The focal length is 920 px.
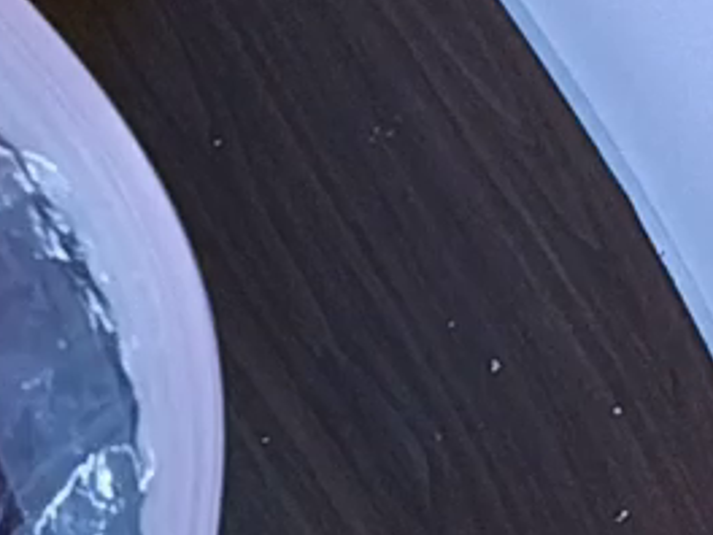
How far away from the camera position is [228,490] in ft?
1.277

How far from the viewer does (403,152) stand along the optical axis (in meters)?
0.500

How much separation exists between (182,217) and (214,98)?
0.234 ft

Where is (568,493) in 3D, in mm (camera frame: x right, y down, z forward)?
(115, 116, 472)

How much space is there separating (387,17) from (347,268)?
0.169 m

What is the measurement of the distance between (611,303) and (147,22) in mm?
304

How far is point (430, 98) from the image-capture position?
52.3cm

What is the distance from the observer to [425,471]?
43.7 centimetres

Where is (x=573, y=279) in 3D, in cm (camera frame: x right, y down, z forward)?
(12.6, 0.5, 52.4)

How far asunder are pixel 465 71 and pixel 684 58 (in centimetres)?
13.5

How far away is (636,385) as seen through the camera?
1.703ft

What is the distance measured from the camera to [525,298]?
502 millimetres

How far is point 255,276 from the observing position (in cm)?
43.2

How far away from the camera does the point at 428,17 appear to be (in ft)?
1.797

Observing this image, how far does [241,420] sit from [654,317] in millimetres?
277

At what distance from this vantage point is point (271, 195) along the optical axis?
0.453m

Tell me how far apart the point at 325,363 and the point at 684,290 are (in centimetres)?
26.9

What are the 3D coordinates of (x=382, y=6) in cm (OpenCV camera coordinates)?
(1.8, -15.5, 53.4)
